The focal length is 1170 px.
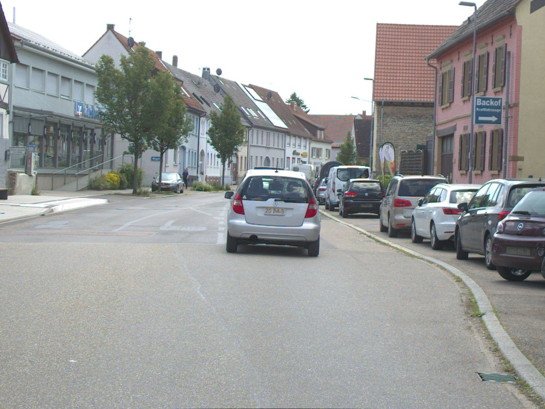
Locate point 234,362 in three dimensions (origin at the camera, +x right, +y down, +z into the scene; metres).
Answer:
(-0.31, 1.28, 9.56)

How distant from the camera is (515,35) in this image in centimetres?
4298

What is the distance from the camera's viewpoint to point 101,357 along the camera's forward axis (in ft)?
31.2

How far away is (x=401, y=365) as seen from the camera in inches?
384

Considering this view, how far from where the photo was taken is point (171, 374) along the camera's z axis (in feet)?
29.3

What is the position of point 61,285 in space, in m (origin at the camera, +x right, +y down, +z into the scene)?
(-2.77, 1.06, 15.30)

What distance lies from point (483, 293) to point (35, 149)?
43484 mm

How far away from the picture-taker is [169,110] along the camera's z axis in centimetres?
6931

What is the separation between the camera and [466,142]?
51612 millimetres

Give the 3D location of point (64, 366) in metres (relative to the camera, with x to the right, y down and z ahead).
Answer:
(-1.61, 1.25, 9.04)

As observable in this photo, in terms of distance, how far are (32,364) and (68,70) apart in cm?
6377

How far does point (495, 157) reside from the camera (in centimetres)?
4565

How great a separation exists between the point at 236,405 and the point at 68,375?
5.03 ft

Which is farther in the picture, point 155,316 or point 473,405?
point 155,316

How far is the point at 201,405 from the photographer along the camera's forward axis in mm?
7777

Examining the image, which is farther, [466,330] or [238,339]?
[466,330]

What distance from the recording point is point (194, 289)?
1522 centimetres

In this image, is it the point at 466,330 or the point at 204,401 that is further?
the point at 466,330

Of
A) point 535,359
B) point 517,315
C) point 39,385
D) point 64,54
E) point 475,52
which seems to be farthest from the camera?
point 64,54

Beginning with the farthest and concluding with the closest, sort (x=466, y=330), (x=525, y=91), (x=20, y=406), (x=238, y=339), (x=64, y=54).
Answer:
(x=64, y=54), (x=525, y=91), (x=466, y=330), (x=238, y=339), (x=20, y=406)

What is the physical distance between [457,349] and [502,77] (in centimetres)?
3558

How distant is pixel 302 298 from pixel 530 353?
434 centimetres

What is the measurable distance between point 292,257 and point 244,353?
11477mm
